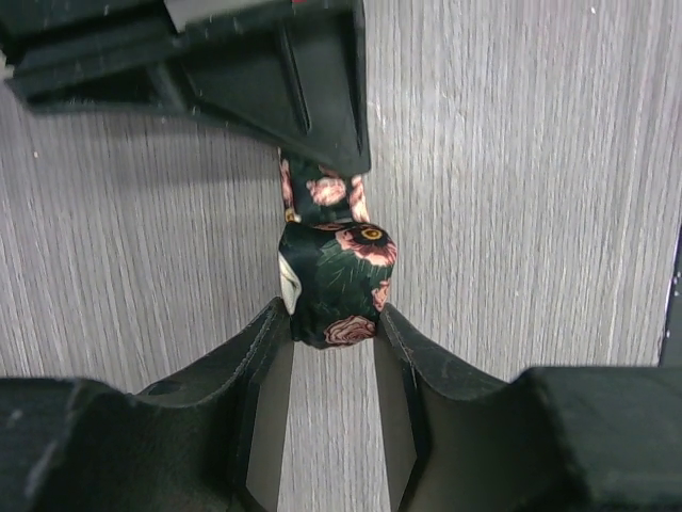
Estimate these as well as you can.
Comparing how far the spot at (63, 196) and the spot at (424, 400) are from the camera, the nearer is the spot at (424, 400).
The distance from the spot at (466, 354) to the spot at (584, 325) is 6.5 cm.
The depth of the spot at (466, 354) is 21.7 cm.
